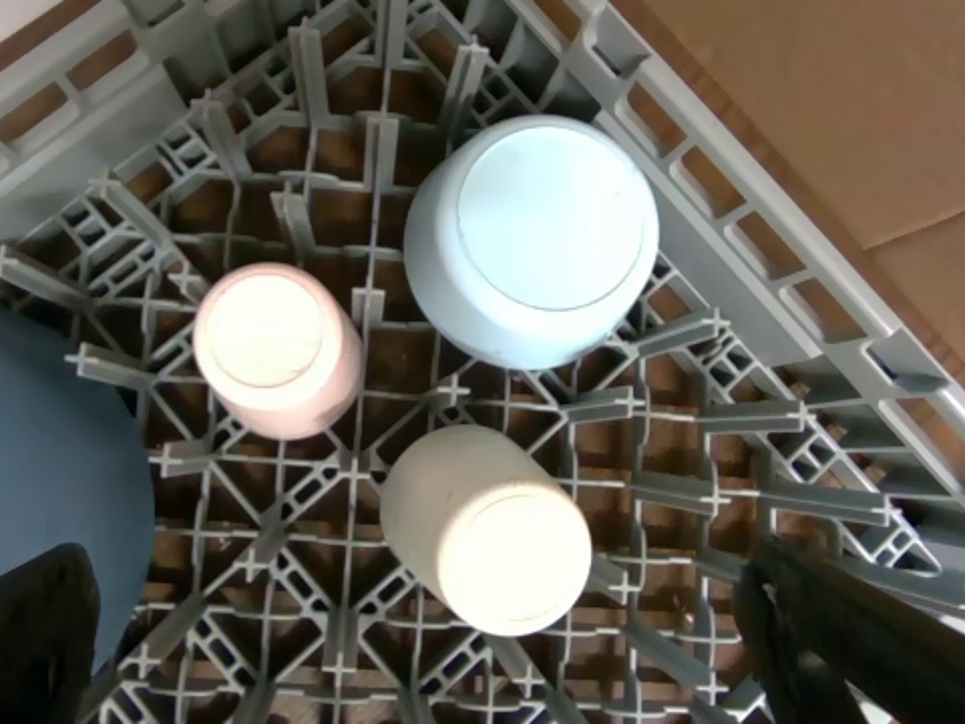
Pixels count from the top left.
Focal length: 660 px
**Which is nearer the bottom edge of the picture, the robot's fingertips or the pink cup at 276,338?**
the robot's fingertips

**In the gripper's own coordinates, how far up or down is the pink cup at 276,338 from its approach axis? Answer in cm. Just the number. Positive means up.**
-2.5

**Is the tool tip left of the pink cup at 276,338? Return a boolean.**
false

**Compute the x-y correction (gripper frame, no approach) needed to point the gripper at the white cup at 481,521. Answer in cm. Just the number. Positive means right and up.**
(2.5, -7.4)

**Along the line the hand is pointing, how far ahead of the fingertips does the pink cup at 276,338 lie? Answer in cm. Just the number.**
15.7

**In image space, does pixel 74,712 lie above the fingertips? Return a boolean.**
false

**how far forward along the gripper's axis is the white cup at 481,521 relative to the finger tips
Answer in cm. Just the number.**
11.1

